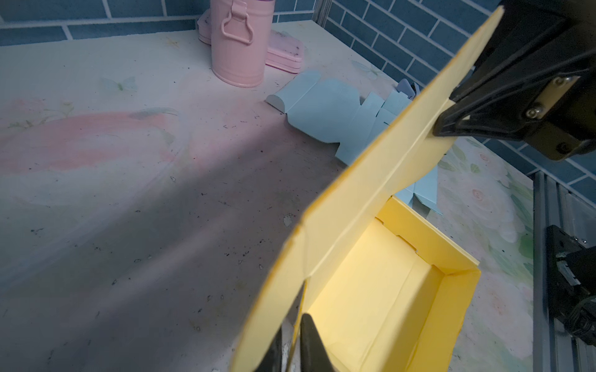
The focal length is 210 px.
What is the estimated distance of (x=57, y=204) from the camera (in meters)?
0.193

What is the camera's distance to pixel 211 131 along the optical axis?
29.1cm

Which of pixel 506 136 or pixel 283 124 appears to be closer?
pixel 506 136

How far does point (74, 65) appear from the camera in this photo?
28.6cm

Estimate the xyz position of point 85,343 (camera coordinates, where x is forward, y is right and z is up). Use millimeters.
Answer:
(151, -149, -95)

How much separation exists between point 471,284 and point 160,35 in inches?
22.50

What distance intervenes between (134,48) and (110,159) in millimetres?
222

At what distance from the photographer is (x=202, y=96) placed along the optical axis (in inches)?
12.73

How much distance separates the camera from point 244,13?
0.911 feet

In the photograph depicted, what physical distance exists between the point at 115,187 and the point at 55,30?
300 mm

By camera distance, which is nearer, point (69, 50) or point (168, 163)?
point (168, 163)

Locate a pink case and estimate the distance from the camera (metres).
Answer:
[286, 56], 0.409 metres

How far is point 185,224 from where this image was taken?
21.5 centimetres

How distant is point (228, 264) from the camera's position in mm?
206

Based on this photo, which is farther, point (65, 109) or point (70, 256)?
point (65, 109)

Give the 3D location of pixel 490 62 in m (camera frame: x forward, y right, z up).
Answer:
(0.134, 0.129, 0.085)

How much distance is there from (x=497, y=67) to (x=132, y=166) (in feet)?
1.062

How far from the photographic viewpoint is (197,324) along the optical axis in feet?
0.574
